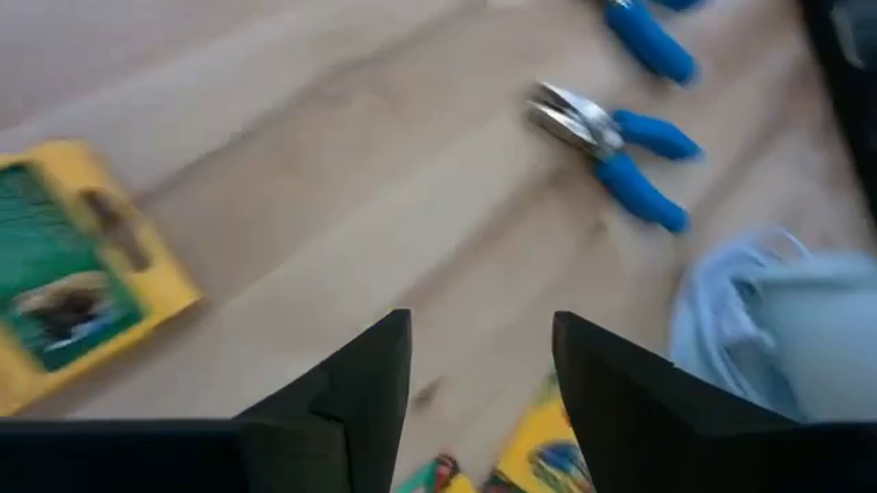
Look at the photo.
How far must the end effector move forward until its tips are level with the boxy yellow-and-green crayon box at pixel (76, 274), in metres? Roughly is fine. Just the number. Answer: 0.04
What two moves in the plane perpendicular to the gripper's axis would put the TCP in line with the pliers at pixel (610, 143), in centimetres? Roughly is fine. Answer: right: 9, then up: 3
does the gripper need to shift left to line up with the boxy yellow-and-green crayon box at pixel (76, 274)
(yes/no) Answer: Yes.
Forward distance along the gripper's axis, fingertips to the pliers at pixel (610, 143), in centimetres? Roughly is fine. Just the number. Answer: 17
